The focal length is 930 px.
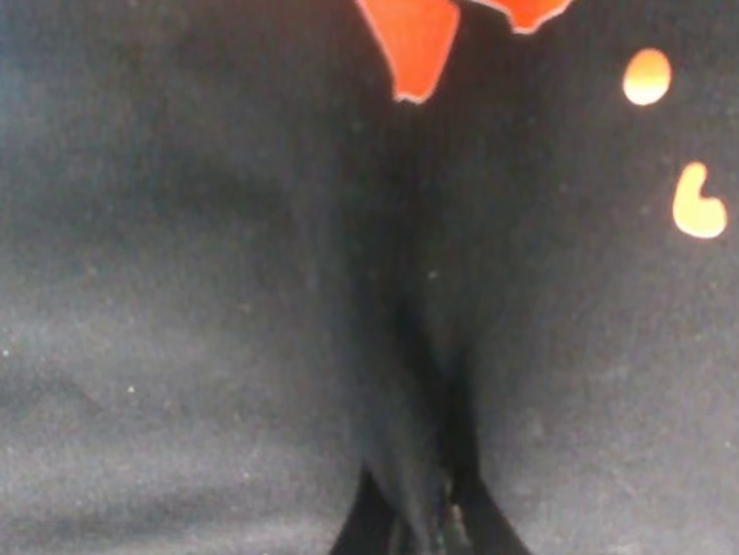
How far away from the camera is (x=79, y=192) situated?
110 millimetres

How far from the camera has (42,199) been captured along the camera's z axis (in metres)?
0.110

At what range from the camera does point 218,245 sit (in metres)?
0.114

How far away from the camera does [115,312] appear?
4.61 inches

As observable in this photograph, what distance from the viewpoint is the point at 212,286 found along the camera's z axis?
0.381 feet

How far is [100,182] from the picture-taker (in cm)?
11.0

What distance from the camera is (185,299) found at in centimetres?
11.7

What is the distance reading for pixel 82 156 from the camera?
0.356 feet
